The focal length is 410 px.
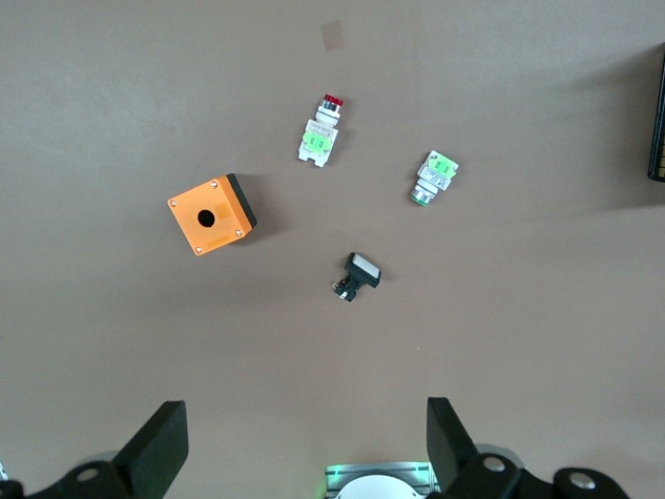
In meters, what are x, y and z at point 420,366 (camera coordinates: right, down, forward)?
(0.133, 0.176, 0.610)

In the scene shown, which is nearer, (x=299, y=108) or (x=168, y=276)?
(x=299, y=108)

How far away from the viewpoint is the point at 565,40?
468 mm

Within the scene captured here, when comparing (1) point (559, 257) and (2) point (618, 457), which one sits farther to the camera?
(2) point (618, 457)

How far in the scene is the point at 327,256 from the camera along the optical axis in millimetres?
567

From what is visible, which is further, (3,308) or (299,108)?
(3,308)

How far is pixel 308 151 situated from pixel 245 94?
0.356ft

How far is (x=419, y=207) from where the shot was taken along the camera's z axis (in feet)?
1.76

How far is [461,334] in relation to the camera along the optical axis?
0.59 metres

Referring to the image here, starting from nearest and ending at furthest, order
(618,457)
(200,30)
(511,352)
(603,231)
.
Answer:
(200,30)
(603,231)
(511,352)
(618,457)

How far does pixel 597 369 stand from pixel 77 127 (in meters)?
0.80

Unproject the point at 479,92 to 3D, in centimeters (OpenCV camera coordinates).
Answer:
(17.8, -18.9, 49.1)

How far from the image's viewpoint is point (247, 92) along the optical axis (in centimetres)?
51.0

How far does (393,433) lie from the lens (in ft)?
2.14

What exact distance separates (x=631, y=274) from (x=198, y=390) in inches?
26.01

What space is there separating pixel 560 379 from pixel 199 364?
0.55m

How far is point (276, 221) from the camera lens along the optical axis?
21.92 inches

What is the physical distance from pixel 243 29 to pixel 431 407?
19.35 inches

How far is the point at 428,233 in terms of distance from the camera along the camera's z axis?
1.795 feet

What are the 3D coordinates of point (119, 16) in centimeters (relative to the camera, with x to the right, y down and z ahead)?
(-25.8, -28.2, 49.4)

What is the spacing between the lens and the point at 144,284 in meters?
0.60

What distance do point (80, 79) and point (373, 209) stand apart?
0.41 meters

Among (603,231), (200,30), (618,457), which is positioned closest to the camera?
(200,30)
